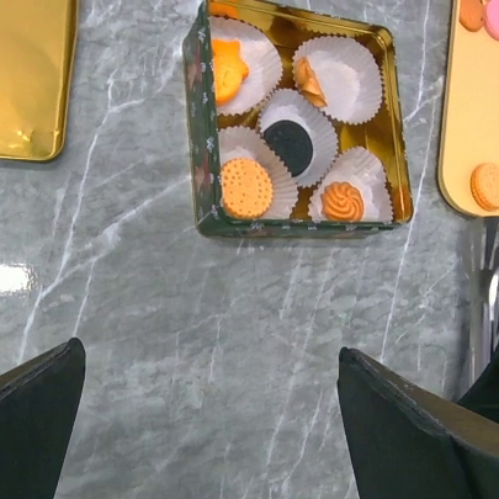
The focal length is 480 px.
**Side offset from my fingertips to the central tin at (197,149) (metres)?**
0.021 metres left.

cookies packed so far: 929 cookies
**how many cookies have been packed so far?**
929 cookies have been packed so far.

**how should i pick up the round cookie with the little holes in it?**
grip it gently by its edges so it doesn't crumble.

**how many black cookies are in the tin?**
there is one black cookie in the tin.

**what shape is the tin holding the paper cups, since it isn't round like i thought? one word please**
rectangular

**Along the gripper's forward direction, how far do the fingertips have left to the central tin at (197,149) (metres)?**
Approx. 0.236 metres.

